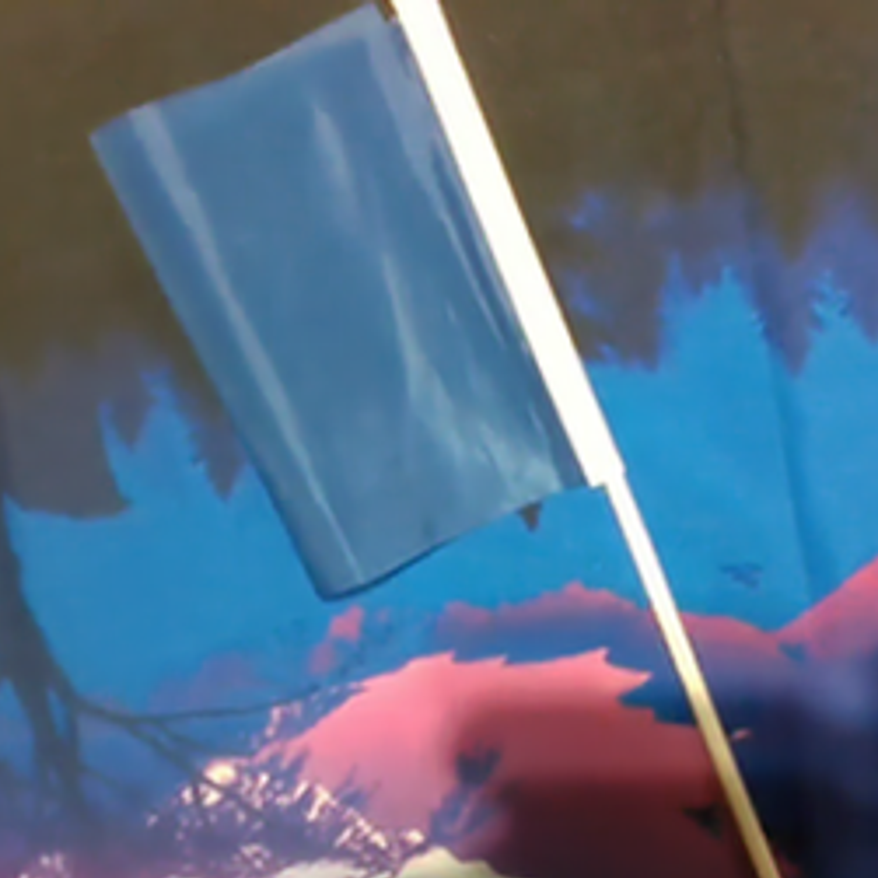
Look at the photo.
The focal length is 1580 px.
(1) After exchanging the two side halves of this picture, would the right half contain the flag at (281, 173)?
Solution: yes
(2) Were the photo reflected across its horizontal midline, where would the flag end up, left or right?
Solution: left
